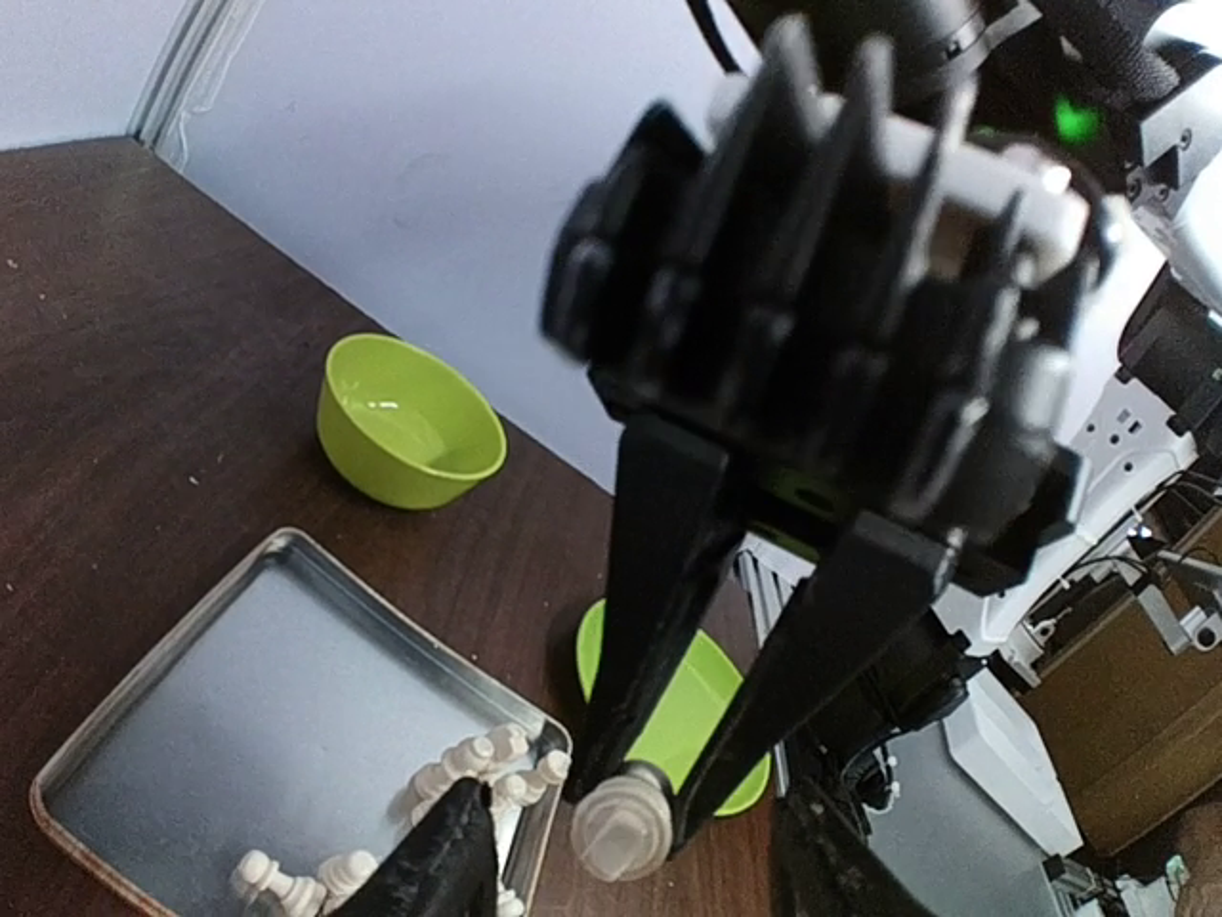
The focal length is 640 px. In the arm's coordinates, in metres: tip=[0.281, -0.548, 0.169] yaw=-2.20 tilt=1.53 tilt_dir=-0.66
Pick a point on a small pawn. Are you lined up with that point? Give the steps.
Small pawn: at (346, 870)
Spot straight below the gripper: (632, 813)
Offset right in the picture ≈ -0.015 m
Offset up in the picture ≈ 0.030 m (measured in the arm's xy plane; from this camera angle, the point appears below the landing spot)
Picture right, in the arm's axes = (cos(yaw), sin(yaw)) = (cos(-2.20), sin(-2.20)) = (-0.589, -0.808)
Picture up, in the arm's axes = (-sin(yaw), cos(yaw)) = (0.808, -0.589)
Move = offset right × picture right + offset up × picture up = -0.015 × (-0.589, -0.808) + 0.030 × (0.808, -0.589) = (0.033, -0.006) m
Goal = tip + move = (0.281, -0.548) + (0.033, -0.006) = (0.314, -0.554) m
Distance to move = √(0.033² + (-0.006)²) = 0.034 m
Lined up (within 0.02 m)? 0.034 ≥ 0.02, so no
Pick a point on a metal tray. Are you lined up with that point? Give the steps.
Metal tray: at (270, 730)
Spot straight below the gripper: (632, 813)
Offset right in the picture ≈ -0.056 m
Offset up in the picture ≈ 0.077 m
Picture right, in the arm's axes = (cos(yaw), sin(yaw)) = (cos(-2.20), sin(-2.20)) = (-0.589, -0.808)
Picture up, in the arm's axes = (-sin(yaw), cos(yaw)) = (0.808, -0.589)
Move = offset right × picture right + offset up × picture up = -0.056 × (-0.589, -0.808) + 0.077 × (0.808, -0.589) = (0.095, 0.000) m
Goal = tip + move = (0.281, -0.548) + (0.095, 0.000) = (0.376, -0.548) m
Distance to move = √(0.095² + 0.000²) = 0.095 m
Lined up (within 0.02 m)? 0.095 ≥ 0.02, so no
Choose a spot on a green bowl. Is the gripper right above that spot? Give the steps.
Green bowl: at (409, 430)
Spot straight below the gripper: (632, 813)
Offset right in the picture ≈ -0.076 m
Offset up in the picture ≈ 0.288 m
Picture right, in the arm's axes = (cos(yaw), sin(yaw)) = (cos(-2.20), sin(-2.20)) = (-0.589, -0.808)
Picture up, in the arm's axes = (-sin(yaw), cos(yaw)) = (0.808, -0.589)
Move = offset right × picture right + offset up × picture up = -0.076 × (-0.589, -0.808) + 0.288 × (0.808, -0.589) = (0.277, -0.108) m
Goal = tip + move = (0.281, -0.548) + (0.277, -0.108) = (0.558, -0.656) m
Distance to move = √(0.277² + (-0.108)²) = 0.297 m
Lined up (within 0.02 m)? 0.297 ≥ 0.02, so no
